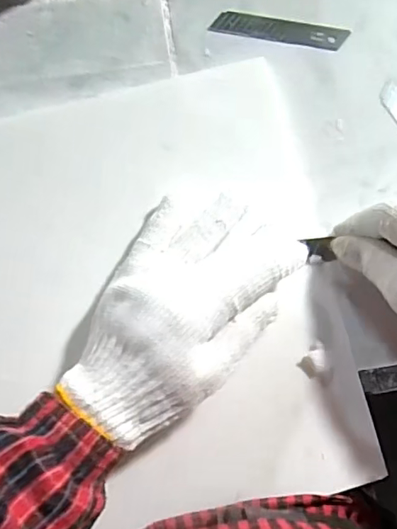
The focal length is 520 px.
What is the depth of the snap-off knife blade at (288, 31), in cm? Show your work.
Edge pixels: (214, 20), (345, 40)
Actual size ≈ 9.9 cm
Apparent size = √((345 - 214)² + (40 - 20)²) = 133 px
Depth = focal length × actual size / apparent size = 520 × 9.9 / 133 = 38.7 cm
